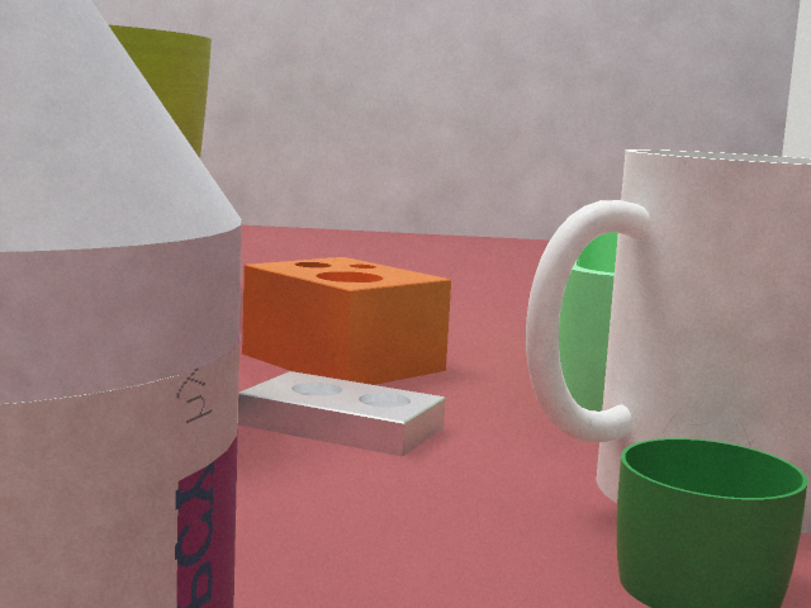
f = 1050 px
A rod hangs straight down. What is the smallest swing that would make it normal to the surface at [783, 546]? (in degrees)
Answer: Approx. 88 degrees
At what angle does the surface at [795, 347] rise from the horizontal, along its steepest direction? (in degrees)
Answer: Approx. 90 degrees
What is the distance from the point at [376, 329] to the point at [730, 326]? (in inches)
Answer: Approx. 7.5 in
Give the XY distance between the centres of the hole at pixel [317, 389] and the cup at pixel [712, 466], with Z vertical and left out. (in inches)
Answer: Approx. 6.9 in
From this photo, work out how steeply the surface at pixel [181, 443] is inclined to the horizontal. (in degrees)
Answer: Approx. 90 degrees
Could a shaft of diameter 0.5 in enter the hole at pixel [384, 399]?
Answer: Yes
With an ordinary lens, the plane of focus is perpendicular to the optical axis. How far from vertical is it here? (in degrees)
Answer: Approx. 11 degrees
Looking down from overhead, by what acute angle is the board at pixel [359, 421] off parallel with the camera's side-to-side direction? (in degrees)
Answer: Approx. 24 degrees
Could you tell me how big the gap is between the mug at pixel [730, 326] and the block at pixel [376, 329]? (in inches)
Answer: Approx. 5.0 in
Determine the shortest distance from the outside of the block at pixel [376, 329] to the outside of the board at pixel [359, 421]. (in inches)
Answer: Approx. 1.1 in
